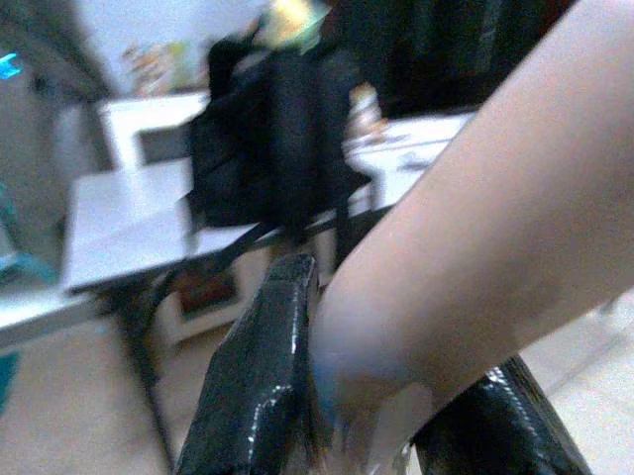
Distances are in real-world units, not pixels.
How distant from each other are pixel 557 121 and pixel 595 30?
0.012m

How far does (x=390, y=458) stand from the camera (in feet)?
0.219

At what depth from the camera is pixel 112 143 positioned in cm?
98.8

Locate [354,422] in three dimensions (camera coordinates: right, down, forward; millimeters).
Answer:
(6, 31, 64)

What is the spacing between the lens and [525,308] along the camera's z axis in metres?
0.061

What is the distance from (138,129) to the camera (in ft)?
3.308

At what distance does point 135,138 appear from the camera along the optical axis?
1009mm

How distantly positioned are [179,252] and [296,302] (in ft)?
1.793

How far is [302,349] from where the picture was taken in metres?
0.062

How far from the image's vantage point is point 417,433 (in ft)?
0.218

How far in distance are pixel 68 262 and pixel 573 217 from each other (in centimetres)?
65.2

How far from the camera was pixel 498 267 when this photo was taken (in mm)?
60

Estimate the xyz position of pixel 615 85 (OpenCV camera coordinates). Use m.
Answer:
(0.038, -0.018, 0.050)

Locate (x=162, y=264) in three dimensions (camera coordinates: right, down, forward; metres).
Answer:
(-0.210, 0.045, 0.550)

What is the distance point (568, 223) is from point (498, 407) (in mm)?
29

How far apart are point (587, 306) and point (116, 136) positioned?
109.7 cm

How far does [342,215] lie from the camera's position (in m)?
0.561
